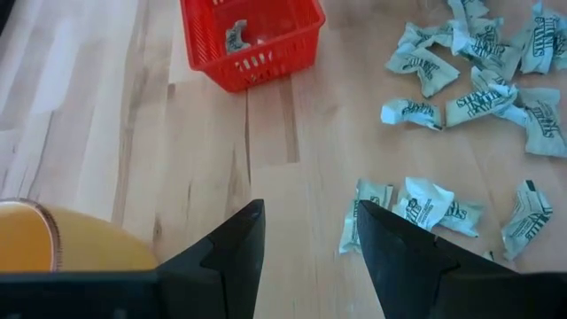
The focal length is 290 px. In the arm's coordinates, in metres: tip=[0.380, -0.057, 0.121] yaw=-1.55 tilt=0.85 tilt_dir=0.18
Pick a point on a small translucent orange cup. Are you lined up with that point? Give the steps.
Small translucent orange cup: pixel (56, 239)
Where the gripper would land if lowered straight down: (328, 259)
Gap right in the picture ≈ -0.127 m
Gap up in the picture ≈ -0.002 m
Picture right, in the arm's axes = (cos(yaw), sin(yaw)) = (cos(-1.55), sin(-1.55)) = (0.021, -1.000)
Picture up, in the arm's axes = (-sin(yaw), cos(yaw)) = (1.000, 0.021)
Move = gap right · picture right + gap up · picture up = -0.127 · (0.021, -1.000) + (-0.002) · (1.000, 0.021) = (-0.005, 0.127) m
New position = tip + move = (0.380, -0.057) + (-0.005, 0.127) = (0.375, 0.070) m
Length of the move = √((-0.005)² + 0.127²) = 0.127 m
Lined up (within 0.02 m)? 0.127 ≥ 0.02, so no
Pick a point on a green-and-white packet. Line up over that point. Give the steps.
Green-and-white packet: pixel (532, 213)
Where the gripper would land if lowered straight down: (328, 259)
Gap right in the picture ≈ 0.130 m
Gap up in the picture ≈ 0.020 m
Picture right, in the arm's axes = (cos(yaw), sin(yaw)) = (cos(-1.55), sin(-1.55)) = (0.021, -1.000)
Picture up, in the arm's axes = (-sin(yaw), cos(yaw)) = (1.000, 0.021)
Move = gap right · picture right + gap up · picture up = 0.130 · (0.021, -1.000) + 0.020 · (1.000, 0.021) = (0.023, -0.130) m
New position = tip + move = (0.380, -0.057) + (0.023, -0.130) = (0.403, -0.187) m
Length of the move = √(0.023² + (-0.130)²) = 0.132 m
Already lined up (within 0.02 m)? 0.132 ≥ 0.02, so no
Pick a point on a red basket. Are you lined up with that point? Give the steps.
Red basket: pixel (286, 21)
Where the gripper would land if lowered straight down: (328, 259)
Gap right in the picture ≈ -0.025 m
Gap up in the picture ≈ 0.236 m
Picture right, in the arm's axes = (cos(yaw), sin(yaw)) = (cos(-1.55), sin(-1.55)) = (0.021, -1.000)
Picture up, in the arm's axes = (-sin(yaw), cos(yaw)) = (1.000, 0.021)
Move = gap right · picture right + gap up · picture up = -0.025 · (0.021, -1.000) + 0.236 · (1.000, 0.021) = (0.235, 0.030) m
New position = tip + move = (0.380, -0.057) + (0.235, 0.030) = (0.615, -0.027) m
Length of the move = √(0.235² + 0.030²) = 0.237 m
Lined up (within 0.02 m)? 0.237 ≥ 0.02, so no
